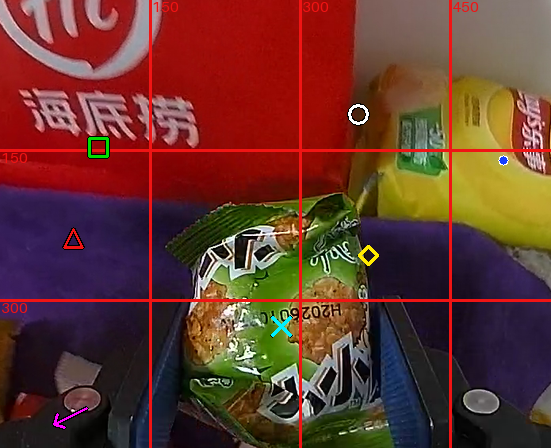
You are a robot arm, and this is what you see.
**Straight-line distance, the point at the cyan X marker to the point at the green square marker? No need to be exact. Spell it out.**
one hundred seventy-one millimetres

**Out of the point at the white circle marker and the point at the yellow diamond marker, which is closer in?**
the point at the yellow diamond marker

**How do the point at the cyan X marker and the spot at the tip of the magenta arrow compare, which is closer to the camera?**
the spot at the tip of the magenta arrow

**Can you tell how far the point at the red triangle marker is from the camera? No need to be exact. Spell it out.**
two hundred sixty-seven millimetres

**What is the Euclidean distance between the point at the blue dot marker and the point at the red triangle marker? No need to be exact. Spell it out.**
two hundred forty-seven millimetres

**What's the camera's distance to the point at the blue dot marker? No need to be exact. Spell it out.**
two hundred forty-eight millimetres

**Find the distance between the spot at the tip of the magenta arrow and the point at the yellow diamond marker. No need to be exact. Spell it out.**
one hundred eighty-nine millimetres

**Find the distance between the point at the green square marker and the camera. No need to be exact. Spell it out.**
two hundred thirty-two millimetres

